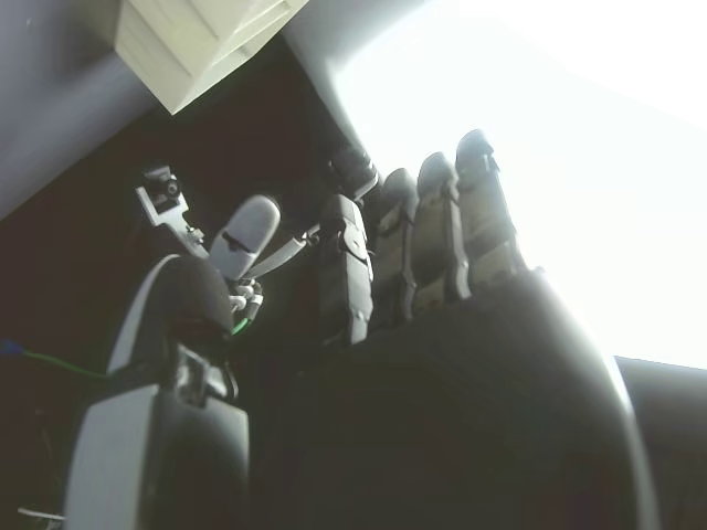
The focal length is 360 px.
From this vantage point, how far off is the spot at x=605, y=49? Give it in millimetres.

~423 millimetres

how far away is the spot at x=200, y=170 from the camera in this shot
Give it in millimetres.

~799 millimetres

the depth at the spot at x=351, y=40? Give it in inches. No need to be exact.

~23 inches

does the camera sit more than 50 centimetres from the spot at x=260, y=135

yes

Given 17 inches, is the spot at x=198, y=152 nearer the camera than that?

no

